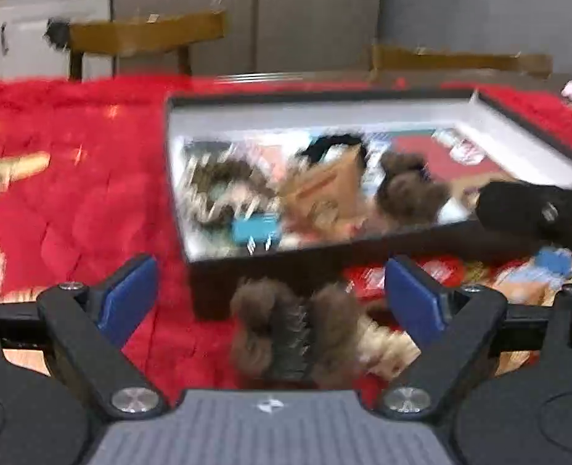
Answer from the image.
farther from camera (pixel (224,112) vs pixel (477,327))	pixel (224,112)
pixel (277,76) depth (inches)	24.2
pixel (2,152) range from camera (inches)	14.0
further back: pixel (400,349) or pixel (34,69)	pixel (34,69)
sensor-to-pixel (461,208) distance (inches)	12.5
